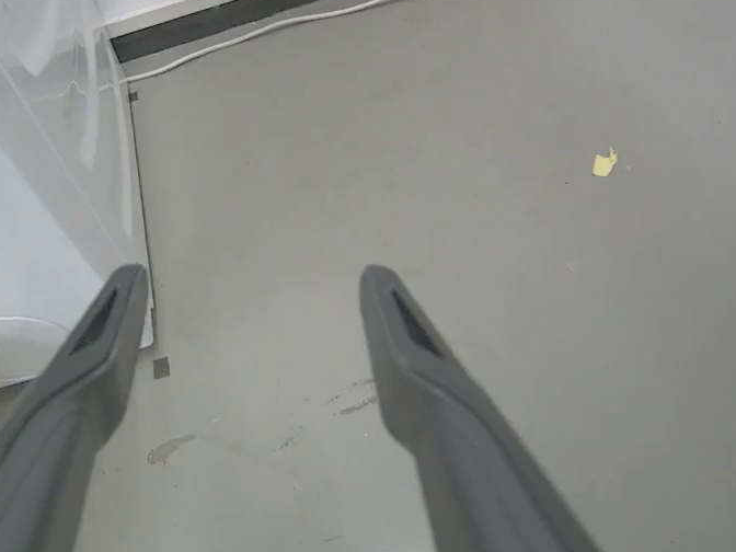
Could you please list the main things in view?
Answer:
Gripper fingers, grey surface, yellow scrap, white cable, clear plastic sheeting
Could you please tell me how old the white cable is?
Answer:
I can't tell the cable's age from a photo.
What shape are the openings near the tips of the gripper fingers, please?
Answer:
Roughly triangular
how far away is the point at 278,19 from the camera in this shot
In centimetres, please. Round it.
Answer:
Approximately 81 cm.
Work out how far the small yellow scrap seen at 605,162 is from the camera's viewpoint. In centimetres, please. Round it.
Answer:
Approximately 64 cm.
